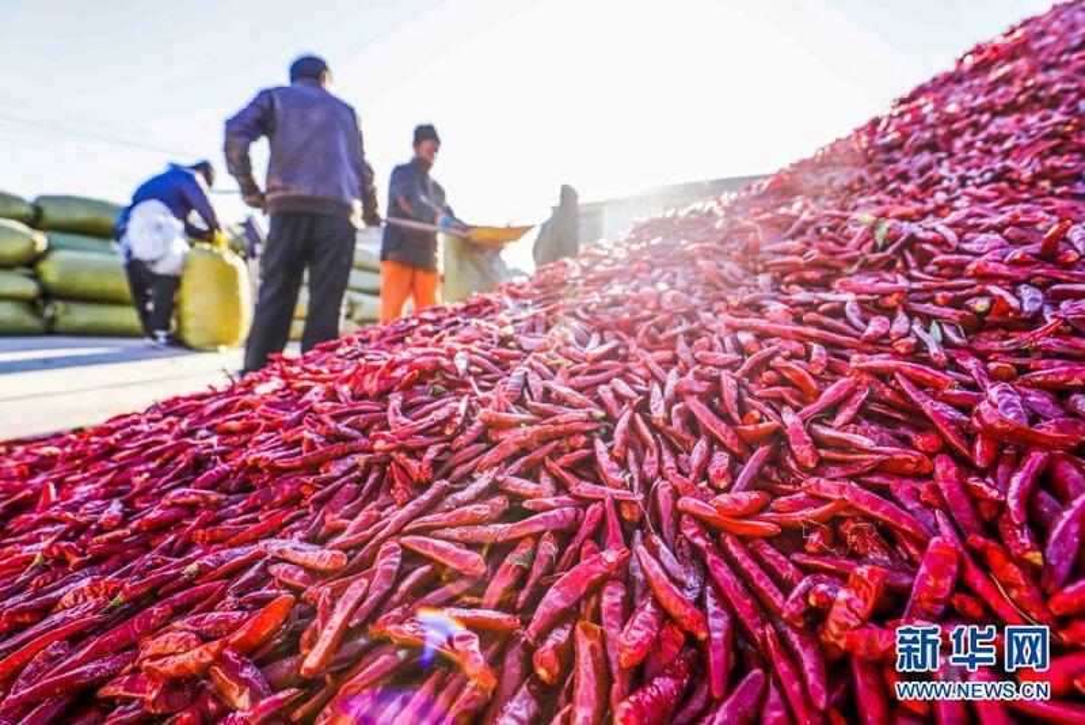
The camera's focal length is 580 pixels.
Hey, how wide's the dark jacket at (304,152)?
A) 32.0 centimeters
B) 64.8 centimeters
B
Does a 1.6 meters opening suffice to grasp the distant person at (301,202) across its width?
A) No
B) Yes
B
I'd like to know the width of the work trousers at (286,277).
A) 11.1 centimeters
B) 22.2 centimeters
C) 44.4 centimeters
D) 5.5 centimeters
C
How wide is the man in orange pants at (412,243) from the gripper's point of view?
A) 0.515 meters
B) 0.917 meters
A
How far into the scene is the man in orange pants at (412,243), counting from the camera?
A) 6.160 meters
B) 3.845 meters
B
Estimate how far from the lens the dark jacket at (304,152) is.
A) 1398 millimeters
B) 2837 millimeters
B
